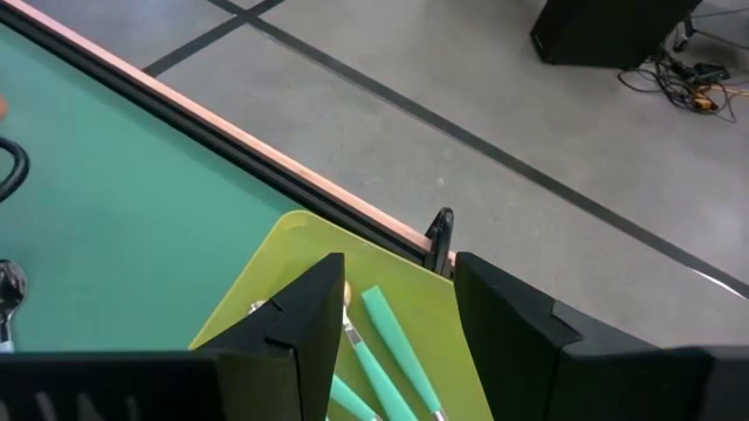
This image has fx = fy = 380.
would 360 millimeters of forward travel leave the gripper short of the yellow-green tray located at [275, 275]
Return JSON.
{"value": false}
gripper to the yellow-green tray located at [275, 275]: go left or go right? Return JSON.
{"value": "left"}
